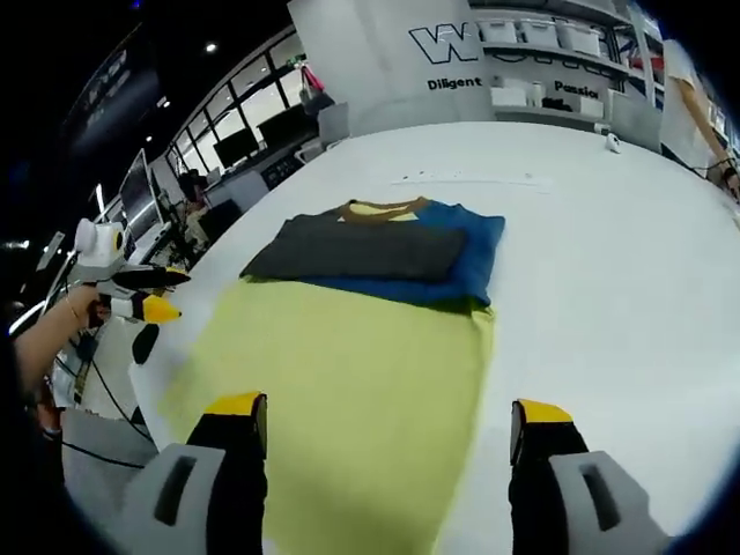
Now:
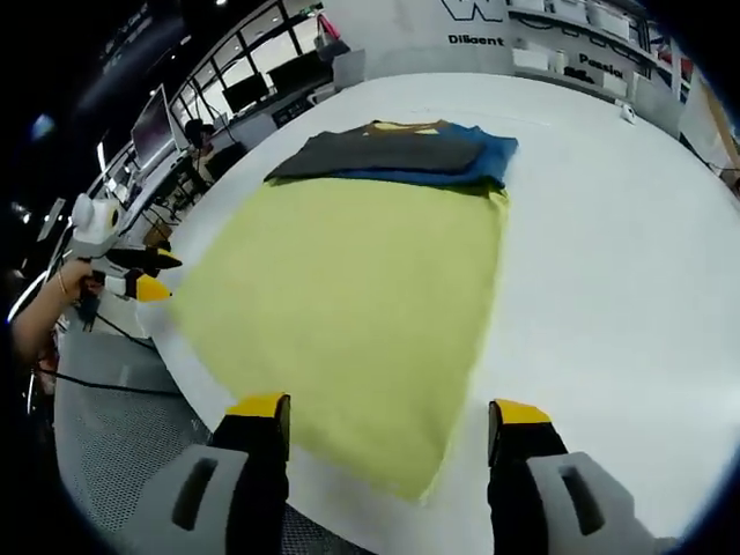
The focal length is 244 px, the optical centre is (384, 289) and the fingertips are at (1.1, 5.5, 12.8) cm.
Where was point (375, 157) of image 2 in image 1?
[347, 260]
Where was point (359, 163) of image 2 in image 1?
[331, 267]
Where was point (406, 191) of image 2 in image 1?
[382, 307]
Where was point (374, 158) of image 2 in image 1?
[346, 262]
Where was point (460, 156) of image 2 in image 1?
[441, 256]
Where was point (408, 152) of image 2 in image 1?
[384, 251]
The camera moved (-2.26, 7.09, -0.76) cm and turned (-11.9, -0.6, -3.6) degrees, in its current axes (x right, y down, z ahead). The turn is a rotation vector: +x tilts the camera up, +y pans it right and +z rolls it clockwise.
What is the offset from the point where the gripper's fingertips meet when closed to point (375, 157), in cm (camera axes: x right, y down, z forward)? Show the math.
Match in image 1: (347, 260)
Lens distortion: too large to triangulate
Estimated depth ≈ 27.5 cm
Right of the camera ≈ -1.2 cm
Down from the camera ≈ -16.6 cm
From the fingertips = (right, down, depth) - fingertips = (-1.2, -16.6, 27.5) - (1.1, 5.5, 12.8) = (-2.3, -22.1, 14.7) cm
Between the fingers? no
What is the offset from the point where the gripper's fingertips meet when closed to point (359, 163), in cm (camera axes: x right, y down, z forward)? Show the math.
Match in image 1: (331, 267)
Lens distortion: too large to triangulate
Estimated depth ≈ 27.6 cm
Right of the camera ≈ -3.3 cm
Down from the camera ≈ -15.9 cm
From the fingertips = (right, down, depth) - fingertips = (-3.3, -15.9, 27.6) - (1.1, 5.5, 12.8) = (-4.4, -21.4, 14.8) cm
Between the fingers? no
